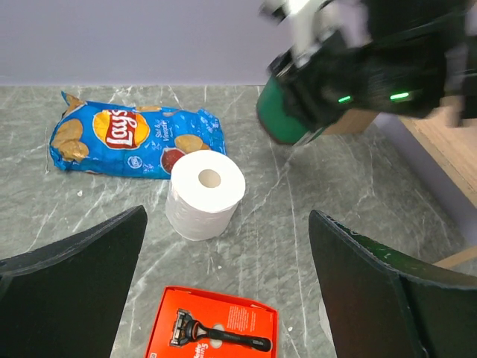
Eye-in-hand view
Were the chip bag located at (98, 138) exchanged with an item placed at the very middle of the picture, in which direction, right or left, would the chip bag located at (98, 138) be carried?
Answer: right
In a 1x2 grid whose cells are indexed by decreasing x, which cell contains the chip bag located at (98, 138), column 1 or column 0?
Answer: column 1
